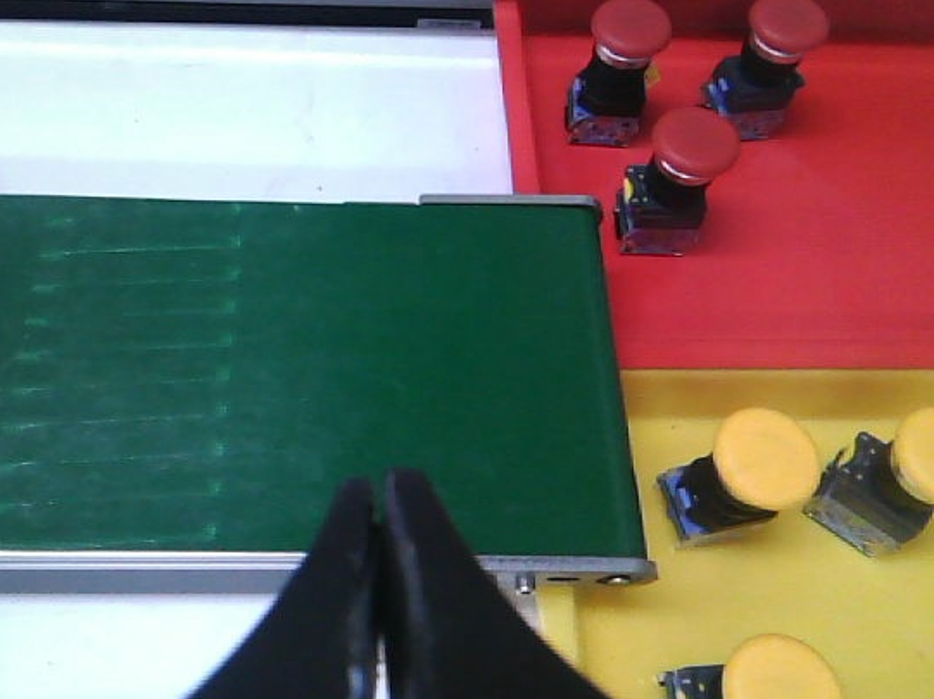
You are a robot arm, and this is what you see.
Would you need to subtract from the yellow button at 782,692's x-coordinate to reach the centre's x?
yes
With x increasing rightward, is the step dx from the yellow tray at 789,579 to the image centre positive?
no
